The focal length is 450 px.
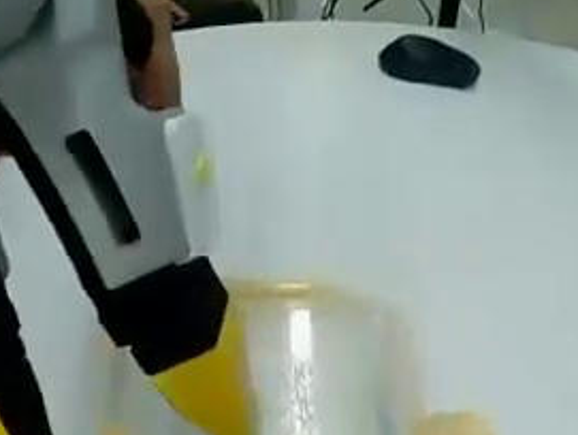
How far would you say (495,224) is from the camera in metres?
0.291

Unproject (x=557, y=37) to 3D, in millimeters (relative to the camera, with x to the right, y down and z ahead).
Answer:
(1567, -1176, 2230)

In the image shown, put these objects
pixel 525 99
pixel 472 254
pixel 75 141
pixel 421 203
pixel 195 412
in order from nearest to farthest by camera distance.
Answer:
pixel 75 141 → pixel 195 412 → pixel 472 254 → pixel 421 203 → pixel 525 99

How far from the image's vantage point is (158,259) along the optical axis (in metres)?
0.095

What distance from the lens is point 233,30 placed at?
1.742 feet

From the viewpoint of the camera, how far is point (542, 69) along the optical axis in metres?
0.464

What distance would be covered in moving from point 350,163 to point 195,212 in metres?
0.122

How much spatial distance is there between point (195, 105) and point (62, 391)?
0.914 feet

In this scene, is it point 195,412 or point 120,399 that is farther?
point 120,399

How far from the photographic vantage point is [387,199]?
1.022 feet

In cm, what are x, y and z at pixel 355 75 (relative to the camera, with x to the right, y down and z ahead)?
(6.3, -14.5, 43.4)

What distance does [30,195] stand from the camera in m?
0.346

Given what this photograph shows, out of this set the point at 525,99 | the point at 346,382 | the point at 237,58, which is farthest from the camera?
the point at 237,58

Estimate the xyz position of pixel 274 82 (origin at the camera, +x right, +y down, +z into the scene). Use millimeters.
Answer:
(-17, -134, 431)

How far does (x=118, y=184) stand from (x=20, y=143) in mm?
26

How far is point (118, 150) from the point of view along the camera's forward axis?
0.281ft

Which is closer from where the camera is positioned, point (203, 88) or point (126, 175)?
point (126, 175)

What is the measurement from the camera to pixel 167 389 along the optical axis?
0.104 metres

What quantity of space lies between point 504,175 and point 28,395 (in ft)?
1.116

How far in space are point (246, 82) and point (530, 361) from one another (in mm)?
356

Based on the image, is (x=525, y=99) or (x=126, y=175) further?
(x=525, y=99)

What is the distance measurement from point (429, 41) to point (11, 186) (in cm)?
43.0

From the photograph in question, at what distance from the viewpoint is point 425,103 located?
0.398m
